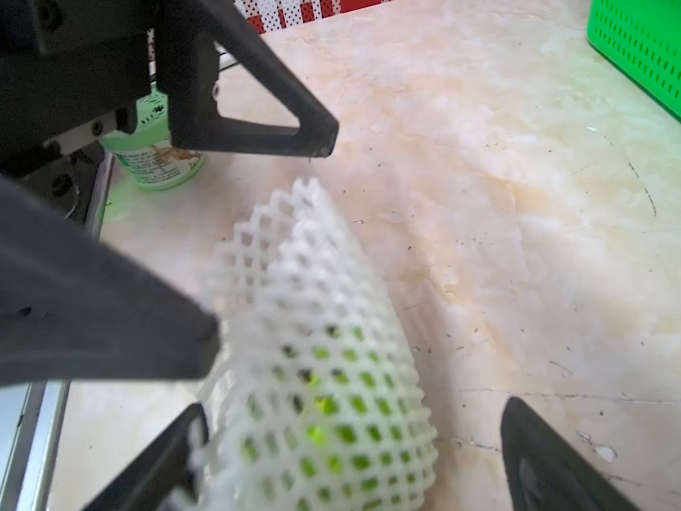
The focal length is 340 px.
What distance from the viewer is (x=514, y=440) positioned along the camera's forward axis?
0.096m

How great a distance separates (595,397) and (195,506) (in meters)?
0.173

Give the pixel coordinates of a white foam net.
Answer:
(321, 353)

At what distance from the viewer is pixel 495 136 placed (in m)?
0.273

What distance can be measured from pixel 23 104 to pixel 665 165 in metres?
0.348

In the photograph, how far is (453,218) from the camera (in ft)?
0.763

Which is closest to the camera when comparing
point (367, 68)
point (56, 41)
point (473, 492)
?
point (56, 41)

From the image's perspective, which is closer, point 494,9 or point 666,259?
point 666,259

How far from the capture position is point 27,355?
0.222 feet

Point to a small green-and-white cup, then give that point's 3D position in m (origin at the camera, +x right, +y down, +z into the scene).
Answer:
[152, 161], at (-0.142, -0.067, 0.262)

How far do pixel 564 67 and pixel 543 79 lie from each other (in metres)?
0.030

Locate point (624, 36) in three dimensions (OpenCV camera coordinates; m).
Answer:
(0.241, -0.173, 0.274)

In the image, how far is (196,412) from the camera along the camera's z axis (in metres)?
0.095

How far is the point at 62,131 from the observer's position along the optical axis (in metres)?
0.110

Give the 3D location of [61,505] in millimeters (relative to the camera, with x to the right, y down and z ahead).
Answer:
(-128, 106, 170)

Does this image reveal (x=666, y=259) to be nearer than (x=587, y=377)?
No

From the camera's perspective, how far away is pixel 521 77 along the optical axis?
1.028 ft

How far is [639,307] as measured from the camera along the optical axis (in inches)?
7.26

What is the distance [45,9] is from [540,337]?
0.748 ft
